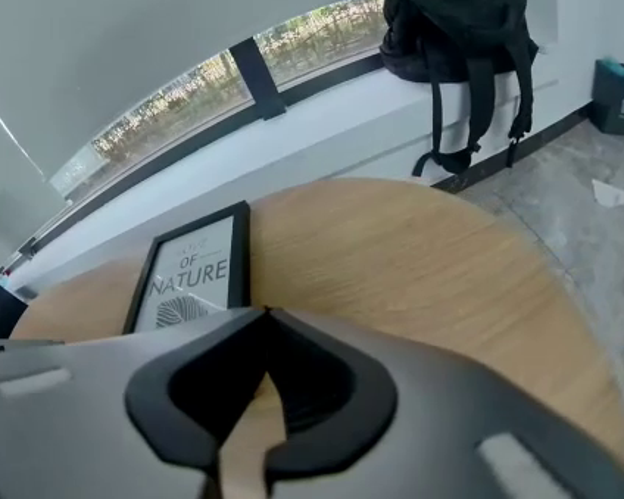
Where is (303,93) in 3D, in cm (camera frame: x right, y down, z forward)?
(-0.8, -45.0, 54.9)

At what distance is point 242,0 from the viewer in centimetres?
30.1

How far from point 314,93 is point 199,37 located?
35.8cm

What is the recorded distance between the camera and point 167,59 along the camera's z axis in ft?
1.137

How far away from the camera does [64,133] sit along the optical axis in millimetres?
359

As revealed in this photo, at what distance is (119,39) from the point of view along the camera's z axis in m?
0.261

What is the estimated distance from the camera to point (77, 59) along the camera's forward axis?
241 millimetres

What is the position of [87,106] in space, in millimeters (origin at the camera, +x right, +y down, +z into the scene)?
(-629, -379, 342)

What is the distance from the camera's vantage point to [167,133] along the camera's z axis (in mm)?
566

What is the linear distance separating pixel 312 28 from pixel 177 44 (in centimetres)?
39.3

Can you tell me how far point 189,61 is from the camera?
0.369m

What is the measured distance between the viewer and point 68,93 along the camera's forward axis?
290 millimetres

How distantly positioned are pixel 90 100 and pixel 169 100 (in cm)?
24.7

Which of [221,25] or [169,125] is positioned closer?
[221,25]

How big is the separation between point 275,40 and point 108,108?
0.536m

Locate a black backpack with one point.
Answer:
(462,21)
